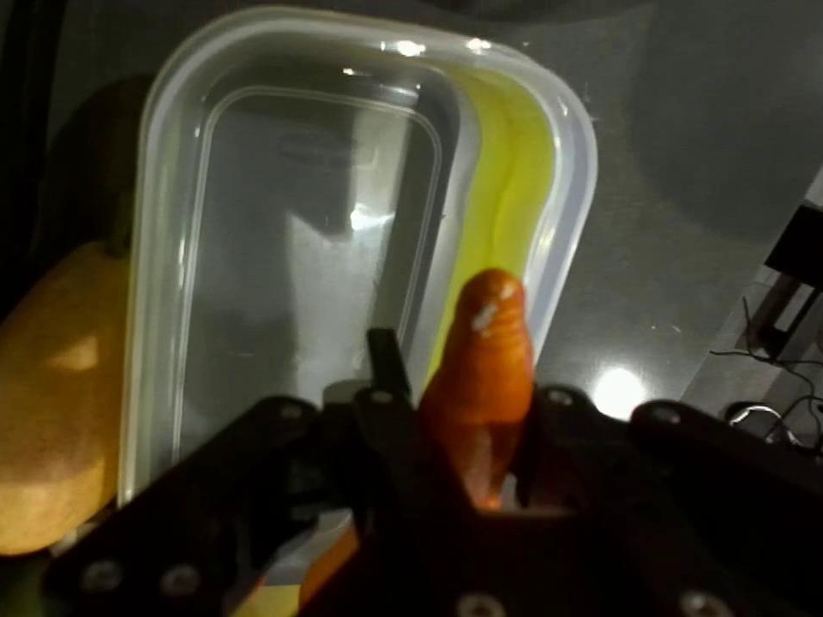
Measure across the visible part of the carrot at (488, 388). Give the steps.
Actual span: about 2.0 cm
Edges: (437, 371), (530, 402)
Apparent span = sqrt((530 - 437)^2 + (402 - 371)^2) = 98 px
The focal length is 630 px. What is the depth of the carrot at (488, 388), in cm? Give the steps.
Distance = focal length * actual span / apparent span = 630 * 2.0 / 98 = 12.9 cm
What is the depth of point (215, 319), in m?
0.238
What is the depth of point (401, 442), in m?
0.106
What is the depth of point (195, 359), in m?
0.243
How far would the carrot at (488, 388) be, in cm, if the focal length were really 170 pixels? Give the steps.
Distance = focal length * actual span / apparent span = 170 * 2.0 / 98 = 3.5 cm
